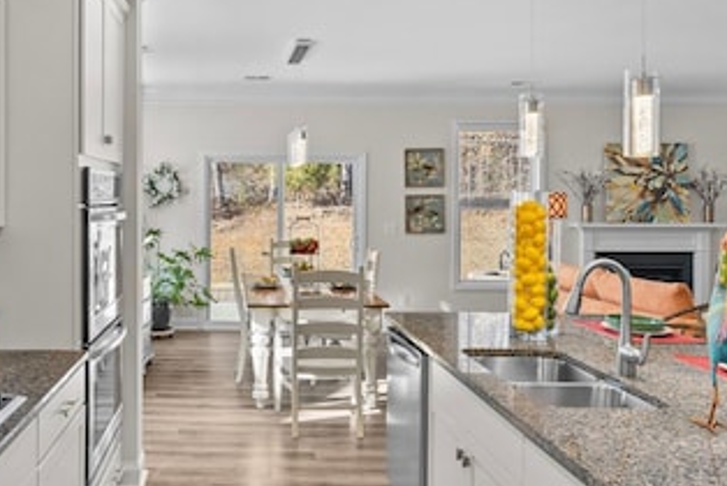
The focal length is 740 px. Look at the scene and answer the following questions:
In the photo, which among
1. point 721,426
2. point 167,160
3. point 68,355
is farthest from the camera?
point 167,160

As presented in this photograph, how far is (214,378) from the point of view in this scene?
6.02m

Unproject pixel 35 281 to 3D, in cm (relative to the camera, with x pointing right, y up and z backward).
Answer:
(-125, -15, -269)

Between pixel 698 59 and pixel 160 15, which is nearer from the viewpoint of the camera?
pixel 160 15

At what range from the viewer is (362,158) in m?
8.31

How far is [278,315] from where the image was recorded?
575 cm

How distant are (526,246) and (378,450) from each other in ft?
6.21

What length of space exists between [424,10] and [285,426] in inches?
110

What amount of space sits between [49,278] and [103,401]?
2.03 feet

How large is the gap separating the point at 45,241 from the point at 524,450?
1811 mm

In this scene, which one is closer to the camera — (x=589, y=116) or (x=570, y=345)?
(x=570, y=345)

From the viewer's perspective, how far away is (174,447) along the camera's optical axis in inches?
169

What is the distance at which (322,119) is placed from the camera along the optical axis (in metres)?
8.24

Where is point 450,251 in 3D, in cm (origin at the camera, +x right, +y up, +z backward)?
(91, -7, -854)

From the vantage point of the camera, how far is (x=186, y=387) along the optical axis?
224 inches

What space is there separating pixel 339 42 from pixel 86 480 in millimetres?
3788

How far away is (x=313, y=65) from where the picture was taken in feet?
21.1

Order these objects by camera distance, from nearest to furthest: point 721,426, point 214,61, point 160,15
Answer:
point 721,426 < point 160,15 < point 214,61

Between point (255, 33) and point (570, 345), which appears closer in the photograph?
point (570, 345)

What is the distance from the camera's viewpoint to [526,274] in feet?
10.2

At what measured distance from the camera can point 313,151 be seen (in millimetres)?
8202

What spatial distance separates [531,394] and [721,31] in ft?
12.8

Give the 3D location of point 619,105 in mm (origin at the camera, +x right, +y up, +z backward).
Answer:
(2727, 1530, -8670)
